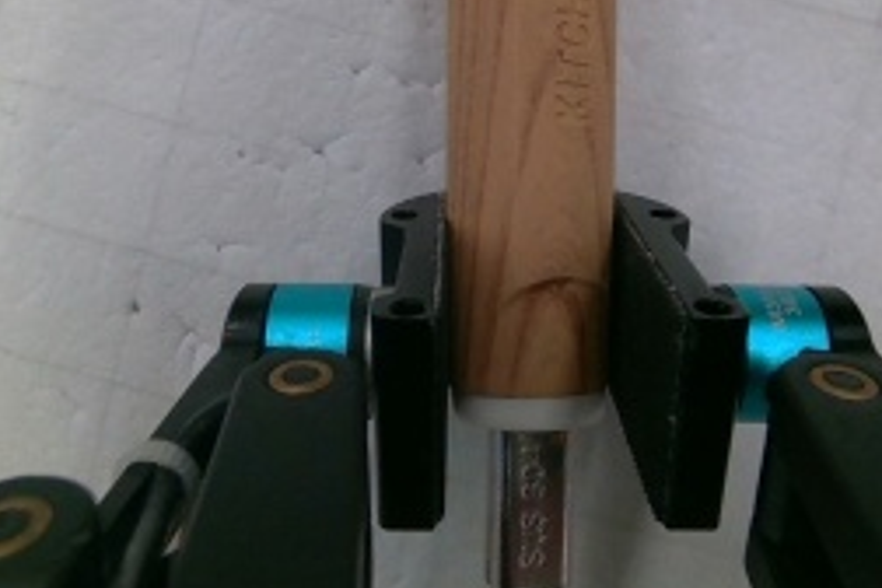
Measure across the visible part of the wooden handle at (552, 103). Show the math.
Real span ≈ 1.8 cm
Edges: (449, 103), (614, 103)
Apparent span = 614 − 449 = 165 px
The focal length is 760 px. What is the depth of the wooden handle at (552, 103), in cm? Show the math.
Distance from the camera = focal length × real span / apparent span = 760 × 1.8 / 165 = 8.3 cm
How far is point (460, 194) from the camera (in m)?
0.08
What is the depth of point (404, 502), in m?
0.08
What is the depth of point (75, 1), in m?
0.11
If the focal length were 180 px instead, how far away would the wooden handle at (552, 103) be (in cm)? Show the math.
Distance from the camera = focal length × real span / apparent span = 180 × 1.8 / 165 = 2.0 cm
